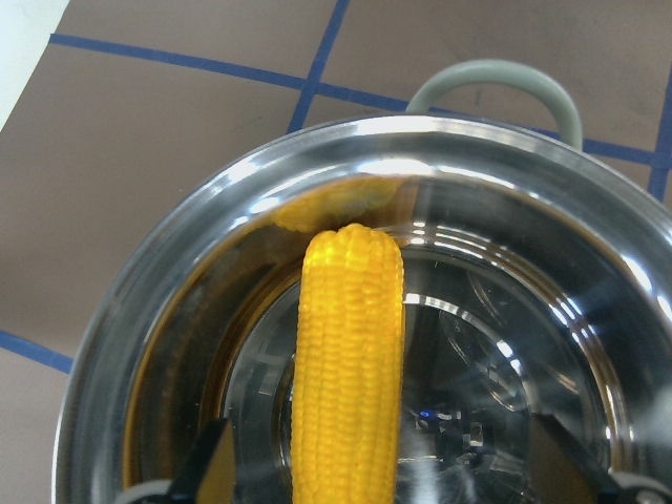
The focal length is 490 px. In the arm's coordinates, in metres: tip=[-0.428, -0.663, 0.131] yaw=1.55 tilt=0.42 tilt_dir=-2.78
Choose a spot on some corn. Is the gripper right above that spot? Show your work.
Corn: at (347, 401)
Where the gripper would land: (385, 421)
Gap right in the picture ≈ -0.015 m
Gap up in the picture ≈ 0.009 m
Picture right, in the arm's axes = (cos(yaw), sin(yaw)) = (cos(1.55), sin(1.55)) = (0.021, 1.000)
Picture up, in the arm's axes = (-sin(yaw), cos(yaw)) = (-1.000, 0.021)
Move = gap right × picture right + gap up × picture up = -0.015 × (0.021, 1.000) + 0.009 × (-1.000, 0.021) = (-0.009, -0.015) m
Goal = tip + move = (-0.428, -0.663) + (-0.009, -0.015) = (-0.437, -0.678) m
Length of the move = √((-0.009)² + (-0.015)²) = 0.017 m
Lined up (within 0.02 m)? 0.017 < 0.02, so yes
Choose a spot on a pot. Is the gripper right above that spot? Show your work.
Pot: at (538, 254)
Where the gripper would land: (385, 421)
Gap right in the picture ≈ 0.067 m
Gap up in the picture ≈ 0.067 m
Picture right, in the arm's axes = (cos(yaw), sin(yaw)) = (cos(1.55), sin(1.55)) = (0.021, 1.000)
Picture up, in the arm's axes = (-sin(yaw), cos(yaw)) = (-1.000, 0.021)
Move = gap right × picture right + gap up × picture up = 0.067 × (0.021, 1.000) + 0.067 × (-1.000, 0.021) = (-0.066, 0.068) m
Goal = tip + move = (-0.428, -0.663) + (-0.066, 0.068) = (-0.494, -0.595) m
Length of the move = √((-0.066)² + 0.068²) = 0.095 m
Lined up (within 0.02 m)? 0.095 ≥ 0.02, so no
